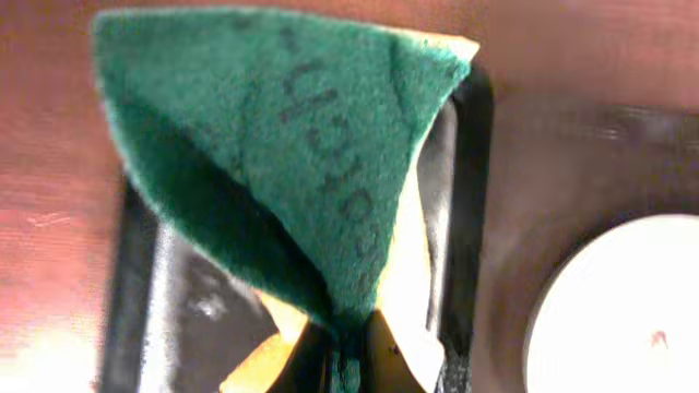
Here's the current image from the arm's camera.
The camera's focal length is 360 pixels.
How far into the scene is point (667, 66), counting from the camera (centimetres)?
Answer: Around 24.3 cm.
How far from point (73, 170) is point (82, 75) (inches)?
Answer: Around 2.3 in.
